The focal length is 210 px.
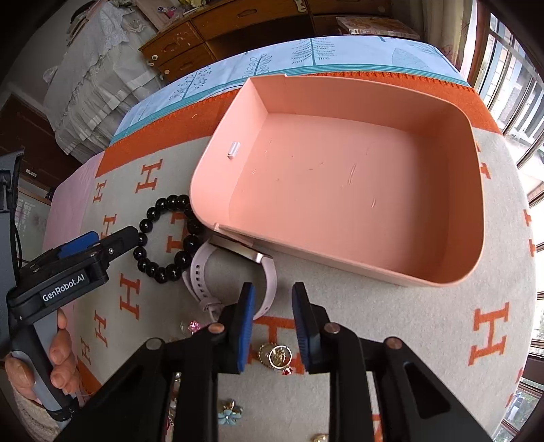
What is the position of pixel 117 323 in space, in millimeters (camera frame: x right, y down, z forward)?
(-192, 110, 186)

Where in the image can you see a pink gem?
[194, 327]

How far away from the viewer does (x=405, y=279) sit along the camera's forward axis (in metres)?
0.078

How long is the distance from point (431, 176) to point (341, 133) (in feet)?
0.264

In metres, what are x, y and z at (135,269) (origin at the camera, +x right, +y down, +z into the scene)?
(-0.152, 0.039, 0.192)

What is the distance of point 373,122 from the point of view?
141 mm

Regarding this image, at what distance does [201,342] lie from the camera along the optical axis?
6.7 centimetres

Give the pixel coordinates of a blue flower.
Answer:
(229, 412)

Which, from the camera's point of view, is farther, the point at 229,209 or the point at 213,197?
the point at 229,209

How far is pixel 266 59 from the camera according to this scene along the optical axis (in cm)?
22.5

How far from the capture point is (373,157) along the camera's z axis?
0.138m

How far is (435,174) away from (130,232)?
25.3cm

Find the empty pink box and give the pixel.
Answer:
(469,190)

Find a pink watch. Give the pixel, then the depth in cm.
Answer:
[235,275], 15.2 cm

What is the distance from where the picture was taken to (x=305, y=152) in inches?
6.17

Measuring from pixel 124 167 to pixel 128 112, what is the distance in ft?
0.797

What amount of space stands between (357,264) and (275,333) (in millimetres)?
81

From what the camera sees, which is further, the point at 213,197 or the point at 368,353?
the point at 213,197

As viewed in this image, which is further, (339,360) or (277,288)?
(277,288)

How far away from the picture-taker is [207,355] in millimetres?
60

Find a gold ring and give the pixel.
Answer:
(277, 355)

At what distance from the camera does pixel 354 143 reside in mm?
145
